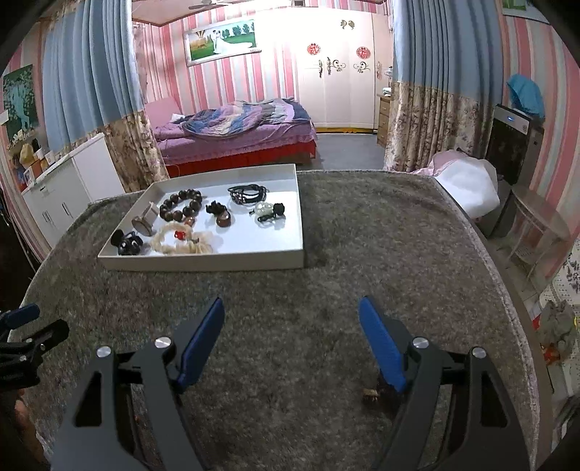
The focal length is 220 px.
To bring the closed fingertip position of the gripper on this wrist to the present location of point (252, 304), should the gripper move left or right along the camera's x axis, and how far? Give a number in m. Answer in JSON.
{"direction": "left", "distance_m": 0.044}

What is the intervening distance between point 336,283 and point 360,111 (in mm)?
3625

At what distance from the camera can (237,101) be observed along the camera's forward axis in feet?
9.960

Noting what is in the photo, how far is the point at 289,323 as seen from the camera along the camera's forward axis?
21.9cm

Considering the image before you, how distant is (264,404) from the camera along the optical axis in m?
0.155

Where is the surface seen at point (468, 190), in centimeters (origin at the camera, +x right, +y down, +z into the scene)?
(99.6, -26.6, 94.0)

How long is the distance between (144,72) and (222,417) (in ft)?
13.403

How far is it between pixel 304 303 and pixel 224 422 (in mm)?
151

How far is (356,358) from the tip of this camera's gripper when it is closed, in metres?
0.112

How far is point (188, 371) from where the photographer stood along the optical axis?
6.2cm

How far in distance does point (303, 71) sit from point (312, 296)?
352.0 cm

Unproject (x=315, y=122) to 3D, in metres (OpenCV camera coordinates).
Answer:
(0.392, -1.834, 3.211)

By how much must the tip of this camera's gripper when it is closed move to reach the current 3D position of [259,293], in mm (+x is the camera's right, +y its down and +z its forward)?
(-37, 27, 120)

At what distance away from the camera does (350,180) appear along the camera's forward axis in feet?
1.419

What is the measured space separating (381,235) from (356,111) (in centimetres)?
351.4

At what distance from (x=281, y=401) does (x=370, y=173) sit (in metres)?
0.451

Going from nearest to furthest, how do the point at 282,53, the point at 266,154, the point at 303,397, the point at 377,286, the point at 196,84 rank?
the point at 303,397
the point at 377,286
the point at 266,154
the point at 282,53
the point at 196,84

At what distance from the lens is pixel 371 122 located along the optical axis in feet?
10.279

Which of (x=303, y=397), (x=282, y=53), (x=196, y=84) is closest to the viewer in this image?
(x=303, y=397)

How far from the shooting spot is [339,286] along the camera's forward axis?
0.250 metres

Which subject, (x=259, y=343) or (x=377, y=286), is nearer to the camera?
(x=259, y=343)

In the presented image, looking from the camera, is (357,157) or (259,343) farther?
(357,157)

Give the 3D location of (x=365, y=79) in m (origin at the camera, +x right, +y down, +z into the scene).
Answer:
(1.161, -2.445, 2.662)

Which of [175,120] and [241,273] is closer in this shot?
[241,273]

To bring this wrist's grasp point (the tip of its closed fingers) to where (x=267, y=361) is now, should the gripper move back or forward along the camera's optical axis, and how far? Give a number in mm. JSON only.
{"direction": "forward", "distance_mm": 59}

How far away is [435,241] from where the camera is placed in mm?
291

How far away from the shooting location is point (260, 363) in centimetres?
18.7
